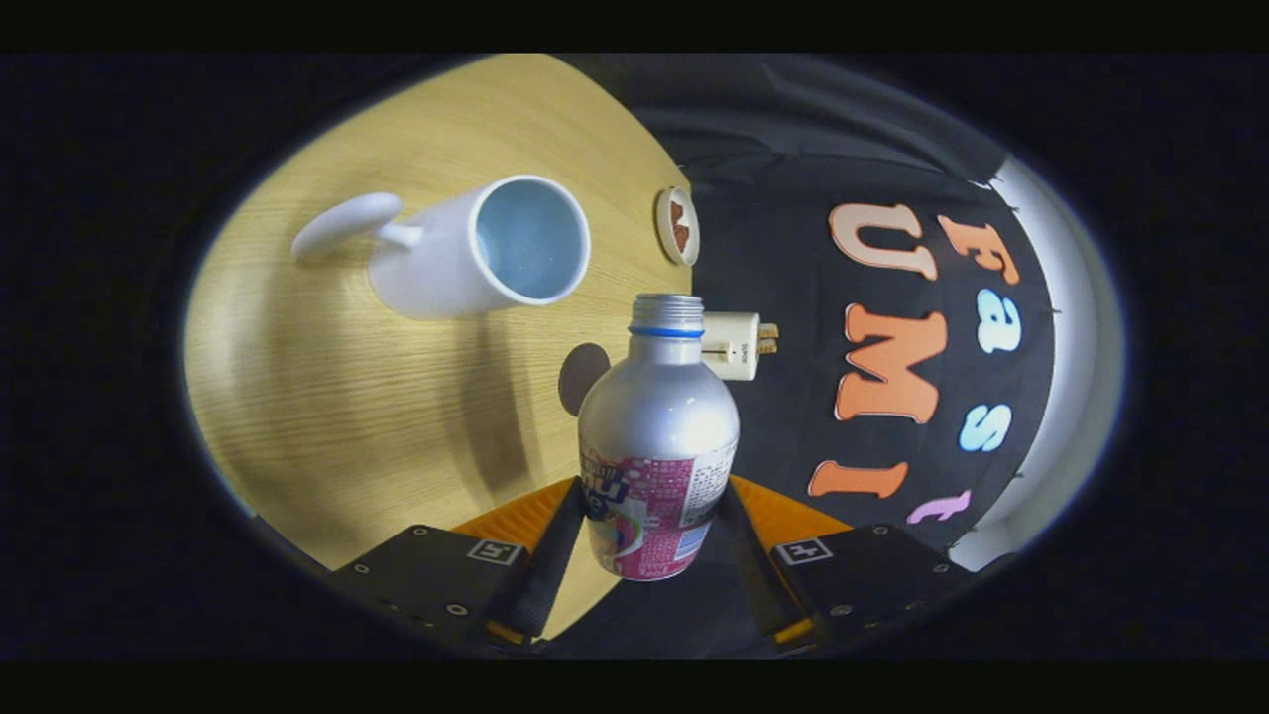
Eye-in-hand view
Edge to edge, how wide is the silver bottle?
6.2 centimetres

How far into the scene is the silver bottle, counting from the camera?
10.5 centimetres

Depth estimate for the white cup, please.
10.2 centimetres

